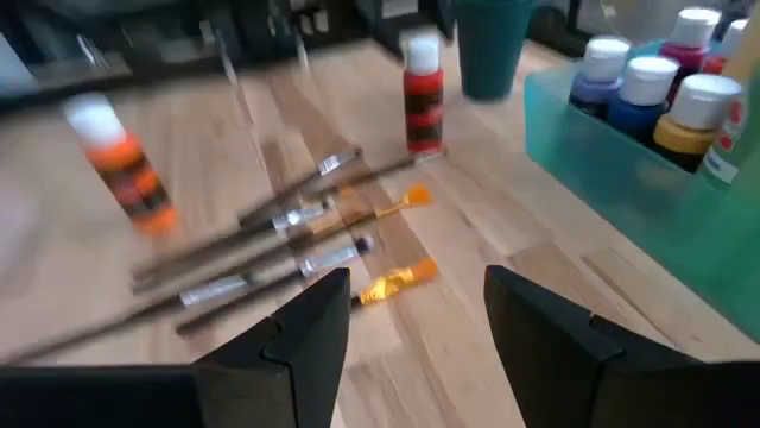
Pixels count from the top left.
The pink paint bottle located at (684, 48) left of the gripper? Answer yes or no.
no
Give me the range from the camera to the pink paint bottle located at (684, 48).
30.7 cm
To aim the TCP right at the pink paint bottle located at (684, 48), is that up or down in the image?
up
